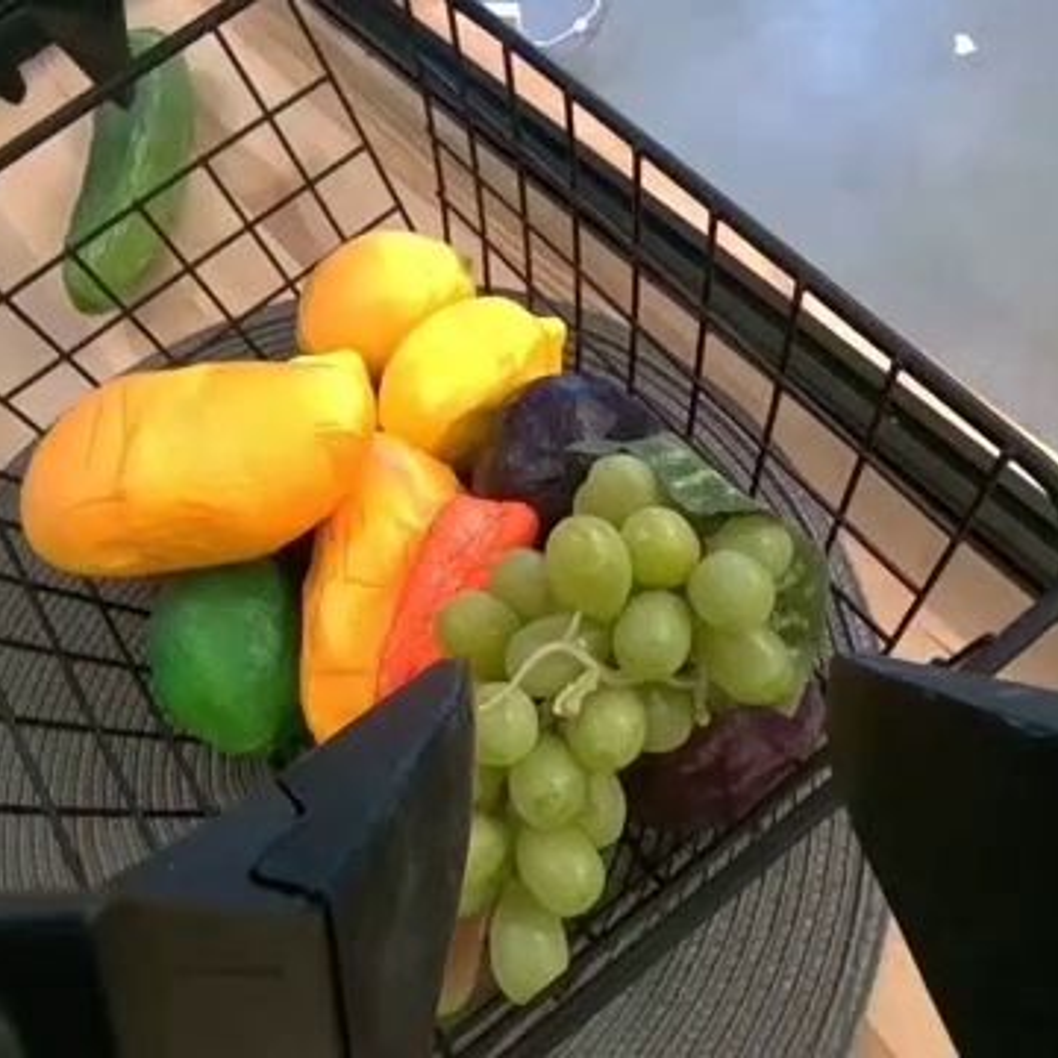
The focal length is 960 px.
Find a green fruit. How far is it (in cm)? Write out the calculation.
Location: (227, 621)
Endpoints: (221, 569), (226, 751)
Apparent span = sqrt((226 - 221)**2 + (751 - 569)**2) = 182 px
Real span ~ 5.5 cm
Depth = focal length * real span / apparent span = 960 * 5.5 / 182 = 29.0 cm
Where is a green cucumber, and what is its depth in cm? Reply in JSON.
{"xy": [142, 133], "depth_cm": 42.5}
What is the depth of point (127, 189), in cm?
41.1
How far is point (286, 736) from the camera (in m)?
0.296
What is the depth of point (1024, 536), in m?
0.291
